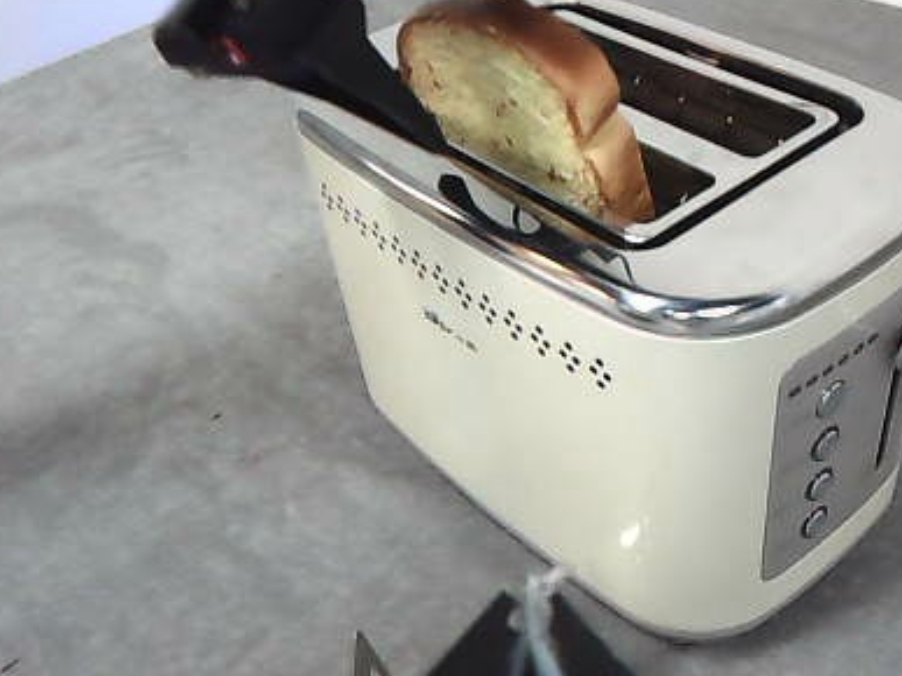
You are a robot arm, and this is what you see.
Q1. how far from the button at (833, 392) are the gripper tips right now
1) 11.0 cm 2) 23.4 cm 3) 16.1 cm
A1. 2)

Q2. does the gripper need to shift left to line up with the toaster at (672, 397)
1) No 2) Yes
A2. 1)

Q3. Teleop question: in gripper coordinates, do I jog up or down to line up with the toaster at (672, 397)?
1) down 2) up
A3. 1)

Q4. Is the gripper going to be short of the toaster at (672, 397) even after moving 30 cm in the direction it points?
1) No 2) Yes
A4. 1)

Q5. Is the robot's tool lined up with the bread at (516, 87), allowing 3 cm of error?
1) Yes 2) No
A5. 2)

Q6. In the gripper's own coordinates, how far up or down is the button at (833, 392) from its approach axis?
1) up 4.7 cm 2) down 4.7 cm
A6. 2)

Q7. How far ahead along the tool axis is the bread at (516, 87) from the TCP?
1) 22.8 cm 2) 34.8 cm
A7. 1)

